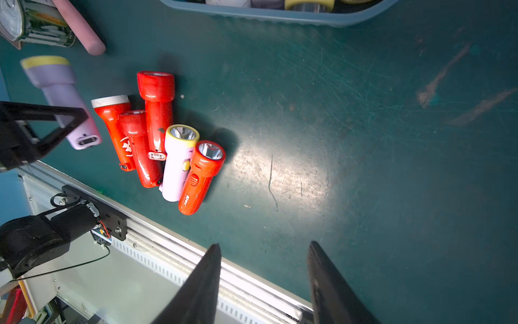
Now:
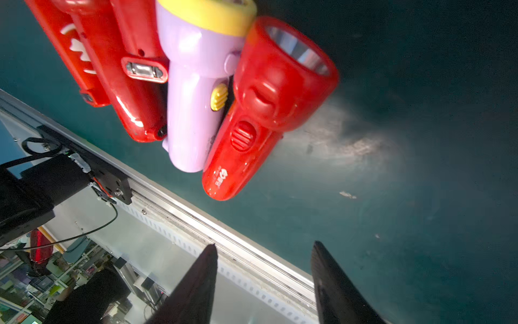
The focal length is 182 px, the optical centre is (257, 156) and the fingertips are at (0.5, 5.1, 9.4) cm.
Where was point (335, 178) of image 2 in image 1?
[240, 198]
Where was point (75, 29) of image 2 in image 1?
[126, 139]
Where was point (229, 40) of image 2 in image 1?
[189, 148]
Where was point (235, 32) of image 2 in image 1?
[191, 146]
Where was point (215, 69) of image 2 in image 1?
[184, 156]
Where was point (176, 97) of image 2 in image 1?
[168, 166]
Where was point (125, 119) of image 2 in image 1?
[142, 176]
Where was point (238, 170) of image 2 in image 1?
[194, 195]
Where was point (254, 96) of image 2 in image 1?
[195, 167]
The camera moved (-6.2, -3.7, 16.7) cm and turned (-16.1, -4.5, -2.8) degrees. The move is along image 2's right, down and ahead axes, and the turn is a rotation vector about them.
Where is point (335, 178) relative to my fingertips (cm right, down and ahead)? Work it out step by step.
Match in image 1: (240, 198)
Lens distortion: small
Corrected for the turn = (240, 198) rotated by (16.1, 4.5, 2.8) degrees = (254, 146)
Disparity in x = 254 − 335 = -81 px
Pixels from centre = 254 − 257 = -3 px
Depth = (focal length × move right − pixels from centre × move ahead) ÷ disparity = (182 × (-6.2) − (-3) × 16.7) ÷ (-81) = (-1128.4 − (-50.1)) ÷ (-81) = -1078.3 ÷ (-81) = 13.3 cm
Right of the camera = (x − centre x) × depth ÷ focal length = (335 − 257) × 13.3 ÷ 182 = 5.7 cm
Down from the camera = (y − centre y) × depth ÷ focal length = (178 − 156) × 13.3 ÷ 182 = 1.6 cm
Offset = (right, down, depth) − fingertips = (5.7, 1.6, 13.3) − (0.5, 5.1, 9.4) = (5.2, -3.5, 3.9) cm
Between the fingers? no
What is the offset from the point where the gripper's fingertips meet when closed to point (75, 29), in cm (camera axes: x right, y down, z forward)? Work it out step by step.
Match in image 1: (126, 139)
Lens distortion: small
Corrected for the turn = (126, 139) rotated by (16.1, 4.5, 2.8) degrees = (140, 81)
Disparity in x = 140 − 75 = 65 px
Pixels from centre = 140 − 257 = -117 px
Depth = (focal length × move right − pixels from centre × move ahead) ÷ disparity = (182 × (-6.2) − (-117) × 16.7) ÷ 65 = (-1128.4 − (-1953.9)) ÷ 65 = 825.5 ÷ 65 = 12.7 cm
Right of the camera ≈ -12.8 cm
Down from the camera ≈ -8.4 cm
Offset = (right, down, depth) − fingertips = (-12.8, -8.4, 12.7) − (0.5, 5.1, 9.4) = (-13.3, -13.5, 3.3) cm
Between the fingers? no
